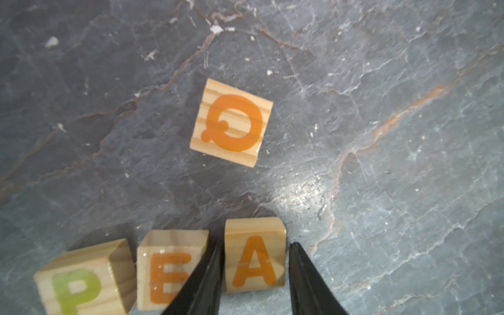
Question: will need to grip the block, how wide is it
A: 1cm
B: 3cm
Answer: B

Question: I'd like the distance from the camera to the block.
A: 8cm
B: 3cm
C: 5cm
Answer: A

